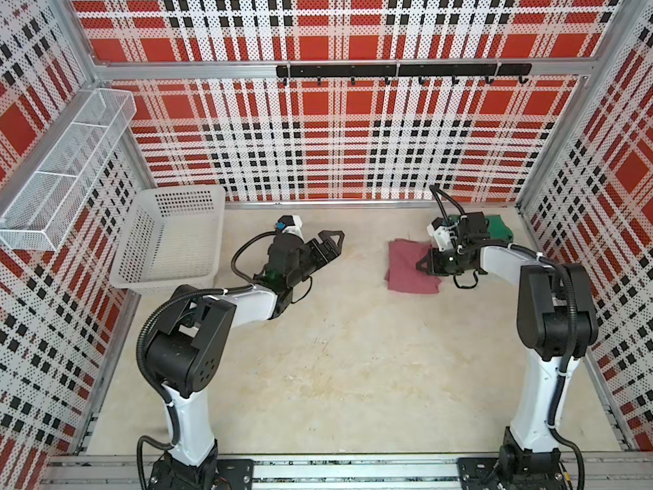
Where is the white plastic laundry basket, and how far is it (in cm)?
(172, 236), 115.9 cm
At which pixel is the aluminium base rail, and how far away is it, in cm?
(124, 480), 76.4 cm
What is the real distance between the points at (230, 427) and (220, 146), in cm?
74.3
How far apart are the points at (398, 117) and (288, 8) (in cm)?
39.3
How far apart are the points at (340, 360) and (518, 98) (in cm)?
80.7
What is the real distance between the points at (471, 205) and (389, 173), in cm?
29.4
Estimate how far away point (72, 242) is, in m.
0.857
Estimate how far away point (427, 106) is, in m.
1.020
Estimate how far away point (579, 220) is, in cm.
100.8
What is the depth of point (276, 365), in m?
0.902
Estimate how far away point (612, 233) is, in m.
0.892
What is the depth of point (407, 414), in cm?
83.8
